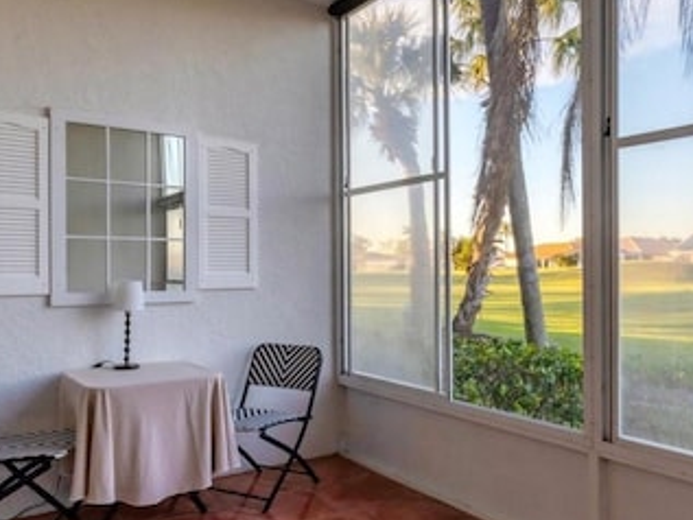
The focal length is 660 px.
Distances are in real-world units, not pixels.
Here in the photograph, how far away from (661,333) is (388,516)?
6.02 feet

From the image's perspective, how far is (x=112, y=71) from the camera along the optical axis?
4172 millimetres

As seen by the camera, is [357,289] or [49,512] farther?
[357,289]

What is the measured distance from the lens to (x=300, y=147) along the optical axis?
15.6 ft

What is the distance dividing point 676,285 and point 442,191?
5.42 ft

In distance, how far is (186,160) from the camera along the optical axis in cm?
436

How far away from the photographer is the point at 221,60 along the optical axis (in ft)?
14.8

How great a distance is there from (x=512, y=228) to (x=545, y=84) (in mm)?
771

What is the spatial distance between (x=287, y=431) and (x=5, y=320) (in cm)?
185

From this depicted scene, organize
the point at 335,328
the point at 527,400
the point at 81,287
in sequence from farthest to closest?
the point at 335,328, the point at 81,287, the point at 527,400

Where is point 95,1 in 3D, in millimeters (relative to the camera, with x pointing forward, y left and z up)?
(4147, 1438, 1514)

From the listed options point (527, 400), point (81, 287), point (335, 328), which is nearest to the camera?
point (527, 400)

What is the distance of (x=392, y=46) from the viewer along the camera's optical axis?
4382 millimetres

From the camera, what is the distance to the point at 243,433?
164 inches

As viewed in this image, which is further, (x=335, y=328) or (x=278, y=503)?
(x=335, y=328)

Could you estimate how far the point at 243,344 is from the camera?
4.53m

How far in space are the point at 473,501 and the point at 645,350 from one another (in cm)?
144

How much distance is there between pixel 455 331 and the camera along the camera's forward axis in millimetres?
3862

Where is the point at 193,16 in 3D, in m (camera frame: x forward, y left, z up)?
(4.43, 0.94, 1.55)

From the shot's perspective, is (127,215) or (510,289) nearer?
(510,289)

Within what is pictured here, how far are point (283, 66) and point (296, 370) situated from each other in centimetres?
210

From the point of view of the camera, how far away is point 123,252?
4.19m

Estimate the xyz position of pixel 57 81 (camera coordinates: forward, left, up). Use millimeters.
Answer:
(4024, 1599, 1004)
